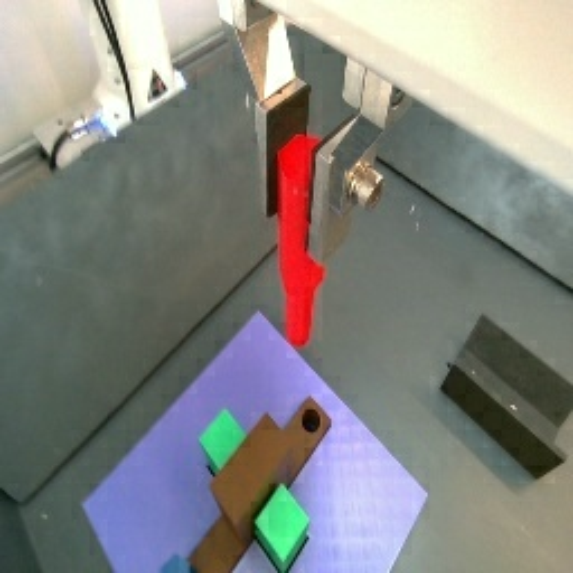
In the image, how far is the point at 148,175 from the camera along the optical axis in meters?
0.43

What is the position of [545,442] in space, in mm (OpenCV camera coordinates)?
(268, 116, 350)

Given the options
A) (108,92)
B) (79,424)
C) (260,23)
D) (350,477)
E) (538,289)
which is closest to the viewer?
(260,23)

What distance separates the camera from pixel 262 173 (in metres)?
0.14

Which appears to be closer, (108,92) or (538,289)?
(538,289)

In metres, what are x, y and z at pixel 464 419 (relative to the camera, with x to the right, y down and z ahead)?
(0.219, 0.116, 0.412)

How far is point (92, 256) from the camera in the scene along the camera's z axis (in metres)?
0.40

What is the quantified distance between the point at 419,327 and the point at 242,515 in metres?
0.32

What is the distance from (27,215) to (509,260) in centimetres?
63.7

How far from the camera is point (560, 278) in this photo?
1.644ft

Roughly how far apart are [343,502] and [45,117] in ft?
2.85

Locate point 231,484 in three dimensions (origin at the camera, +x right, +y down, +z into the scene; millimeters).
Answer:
(-35, 107, 254)

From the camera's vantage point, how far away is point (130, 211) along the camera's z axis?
425mm

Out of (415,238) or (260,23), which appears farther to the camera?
(415,238)

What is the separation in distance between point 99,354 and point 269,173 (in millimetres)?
345

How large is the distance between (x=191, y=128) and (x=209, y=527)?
35.7 cm

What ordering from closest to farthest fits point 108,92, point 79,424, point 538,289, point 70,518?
1. point 70,518
2. point 79,424
3. point 538,289
4. point 108,92

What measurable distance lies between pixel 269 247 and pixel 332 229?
0.39 meters

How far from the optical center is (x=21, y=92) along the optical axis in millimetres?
738

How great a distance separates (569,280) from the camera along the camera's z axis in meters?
0.49

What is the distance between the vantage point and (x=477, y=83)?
0.203 feet

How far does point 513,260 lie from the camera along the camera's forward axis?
0.53m

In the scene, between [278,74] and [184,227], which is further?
[184,227]
